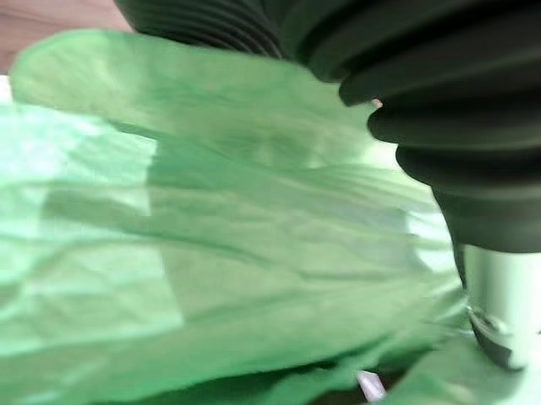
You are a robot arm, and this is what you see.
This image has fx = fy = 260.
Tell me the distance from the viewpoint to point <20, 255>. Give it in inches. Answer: Point <20, 255> lies at roughly 3.8 in from the camera.
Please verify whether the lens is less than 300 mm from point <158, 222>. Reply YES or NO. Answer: YES
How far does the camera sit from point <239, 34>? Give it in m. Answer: Looking through the camera, point <239, 34> is about 0.100 m away.
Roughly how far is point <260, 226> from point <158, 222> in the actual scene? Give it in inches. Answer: The distance separating point <260, 226> and point <158, 222> is roughly 1.7 in.
